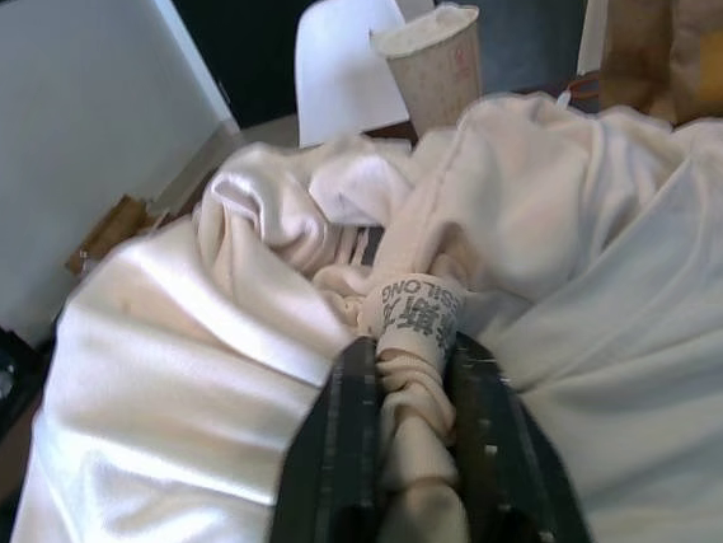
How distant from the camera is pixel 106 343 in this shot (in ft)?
0.38

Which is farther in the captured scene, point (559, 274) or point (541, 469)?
point (559, 274)

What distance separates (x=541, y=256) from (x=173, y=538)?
0.09 m

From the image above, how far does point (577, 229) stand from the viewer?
0.372ft

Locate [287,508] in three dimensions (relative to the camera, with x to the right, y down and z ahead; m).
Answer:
(-0.009, 0.030, 0.065)

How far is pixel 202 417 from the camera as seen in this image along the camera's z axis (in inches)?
4.07

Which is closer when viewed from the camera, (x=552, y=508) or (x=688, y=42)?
(x=552, y=508)

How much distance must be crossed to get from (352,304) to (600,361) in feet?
0.18

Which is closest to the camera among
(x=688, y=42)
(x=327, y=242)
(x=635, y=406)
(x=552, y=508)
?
(x=552, y=508)

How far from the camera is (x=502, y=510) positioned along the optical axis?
0.07 metres

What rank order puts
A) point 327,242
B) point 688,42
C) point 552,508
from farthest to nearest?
point 688,42 > point 327,242 > point 552,508

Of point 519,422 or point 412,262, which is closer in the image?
point 519,422

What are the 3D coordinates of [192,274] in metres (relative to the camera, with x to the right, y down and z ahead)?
(-0.041, 0.001, 0.125)

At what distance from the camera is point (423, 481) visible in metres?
0.07

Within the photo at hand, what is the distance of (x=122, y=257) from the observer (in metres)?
0.14

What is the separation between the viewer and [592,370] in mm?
104

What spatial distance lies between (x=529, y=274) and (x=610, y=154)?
0.04 meters

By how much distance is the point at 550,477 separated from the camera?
0.07 meters

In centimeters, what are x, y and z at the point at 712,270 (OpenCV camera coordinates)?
(8.0, 0.0, 11.5)

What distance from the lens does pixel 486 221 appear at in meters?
0.11

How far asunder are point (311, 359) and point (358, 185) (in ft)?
0.17

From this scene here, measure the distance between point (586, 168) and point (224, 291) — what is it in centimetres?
9.2
